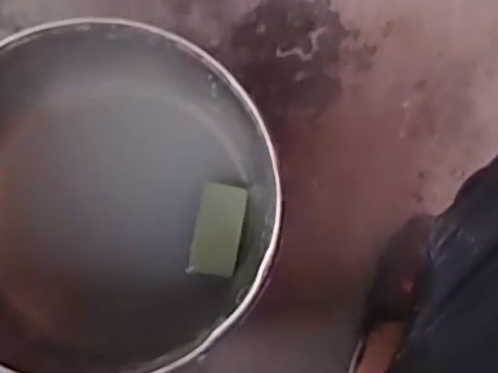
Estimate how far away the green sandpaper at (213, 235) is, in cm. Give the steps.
Endpoints: (226, 183), (208, 274)
Real size ≈ 10.1 cm
Size in the image = √((226 − 208)² + (274 − 183)²) = 93 px
Focal length ≈ 660 px
Distance from the camera = focal length × real size ÷ size in the image = 660 × 10.1 ÷ 93 = 71.7 cm
